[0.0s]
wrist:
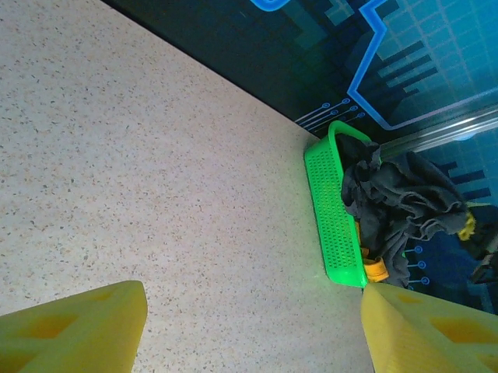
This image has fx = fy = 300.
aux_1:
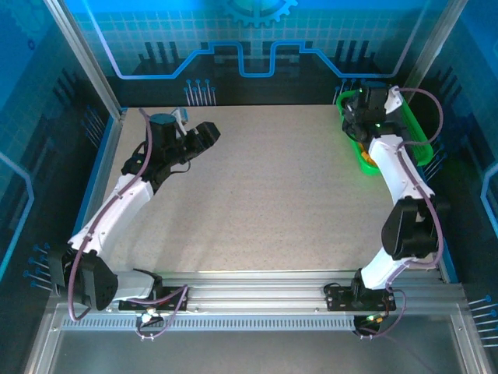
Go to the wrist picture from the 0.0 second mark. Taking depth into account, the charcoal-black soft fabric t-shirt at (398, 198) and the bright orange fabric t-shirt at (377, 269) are 0.134 m apart.
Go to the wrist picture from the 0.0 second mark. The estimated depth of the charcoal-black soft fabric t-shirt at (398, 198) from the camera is 0.527 m.
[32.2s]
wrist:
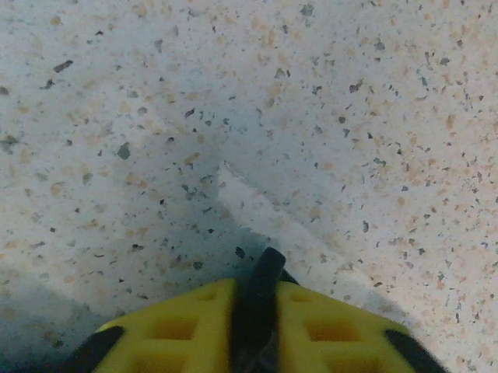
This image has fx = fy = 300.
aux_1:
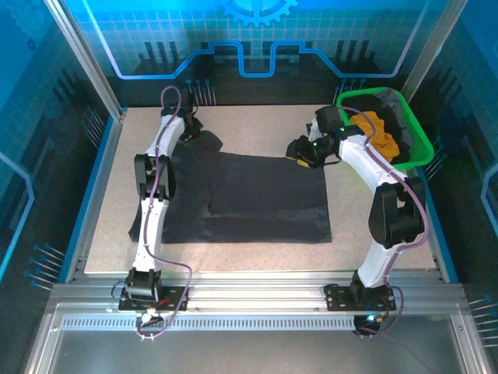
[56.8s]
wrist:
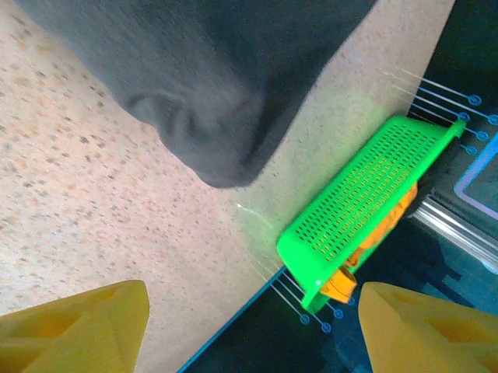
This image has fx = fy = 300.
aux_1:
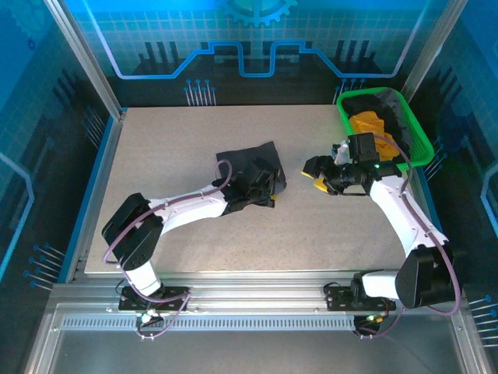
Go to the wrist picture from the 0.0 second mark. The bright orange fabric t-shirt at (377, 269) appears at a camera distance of 0.543 m.
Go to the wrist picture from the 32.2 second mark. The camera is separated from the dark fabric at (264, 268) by 0.084 m.
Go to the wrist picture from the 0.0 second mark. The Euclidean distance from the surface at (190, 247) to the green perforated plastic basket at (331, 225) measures 0.328 m.
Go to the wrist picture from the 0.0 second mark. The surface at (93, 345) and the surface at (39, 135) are 0.319 m apart.
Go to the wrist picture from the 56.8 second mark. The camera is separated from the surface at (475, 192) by 0.572 m.
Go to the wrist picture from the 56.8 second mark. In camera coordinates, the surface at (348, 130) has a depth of 0.407 m.
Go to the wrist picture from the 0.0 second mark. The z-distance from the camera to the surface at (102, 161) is 0.353 m.
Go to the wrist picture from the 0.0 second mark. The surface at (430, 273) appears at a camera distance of 0.707 m.
